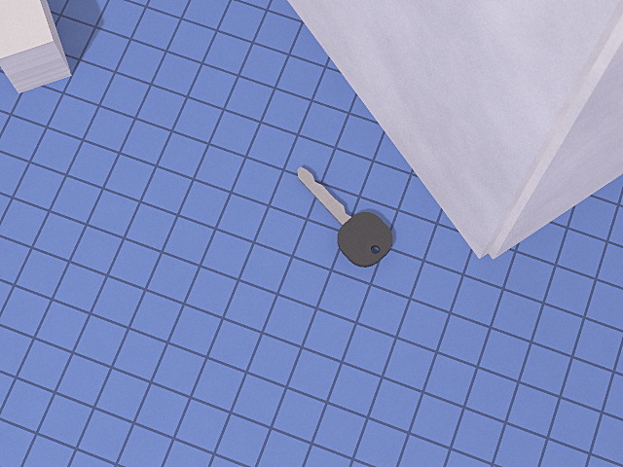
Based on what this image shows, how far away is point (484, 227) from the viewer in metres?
0.409

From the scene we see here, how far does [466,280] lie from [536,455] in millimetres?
78

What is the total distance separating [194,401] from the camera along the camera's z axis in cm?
42.3

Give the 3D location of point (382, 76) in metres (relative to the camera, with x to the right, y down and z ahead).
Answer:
(0.029, -0.064, 0.416)

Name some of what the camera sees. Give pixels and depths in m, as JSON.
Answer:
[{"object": "key", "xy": [353, 228], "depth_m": 0.440}]

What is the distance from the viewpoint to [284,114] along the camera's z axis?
0.461 meters

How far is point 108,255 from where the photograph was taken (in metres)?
0.442

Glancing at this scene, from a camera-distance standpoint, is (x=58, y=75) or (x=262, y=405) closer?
(x=262, y=405)

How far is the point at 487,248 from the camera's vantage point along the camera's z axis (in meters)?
0.428

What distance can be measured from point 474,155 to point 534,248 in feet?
0.279

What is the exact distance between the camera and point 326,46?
46.3 centimetres

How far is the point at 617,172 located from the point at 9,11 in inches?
10.64

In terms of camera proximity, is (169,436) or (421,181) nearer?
(169,436)

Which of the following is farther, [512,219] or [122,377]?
[122,377]

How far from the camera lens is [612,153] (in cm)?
38.7

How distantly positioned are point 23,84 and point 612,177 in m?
0.263

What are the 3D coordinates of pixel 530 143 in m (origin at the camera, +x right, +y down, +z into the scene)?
(0.069, -0.028, 0.322)

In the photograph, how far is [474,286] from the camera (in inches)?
17.17
